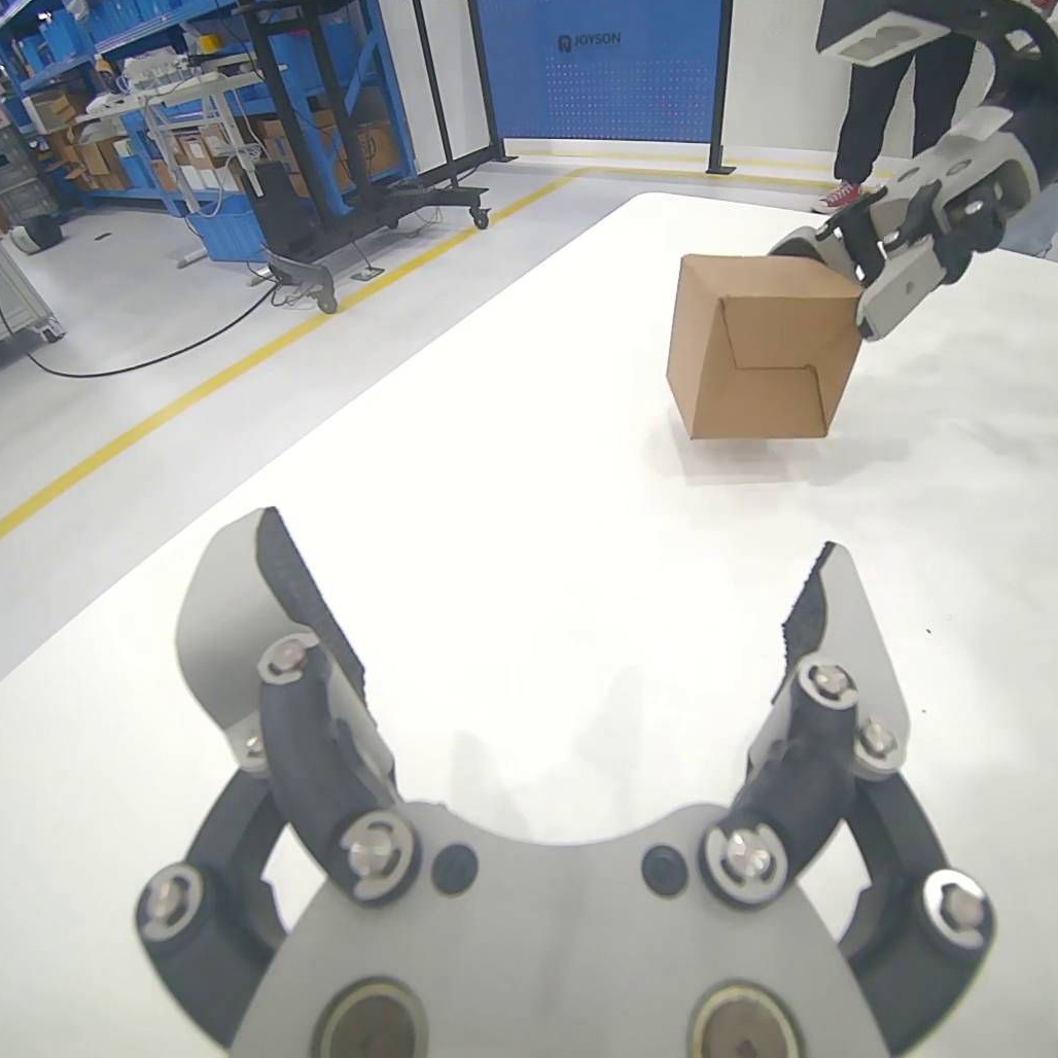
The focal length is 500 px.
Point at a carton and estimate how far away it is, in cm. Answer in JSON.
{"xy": [762, 354], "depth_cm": 25.7}
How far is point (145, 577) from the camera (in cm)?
28.6
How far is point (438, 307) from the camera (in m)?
1.879
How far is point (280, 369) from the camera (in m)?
1.633
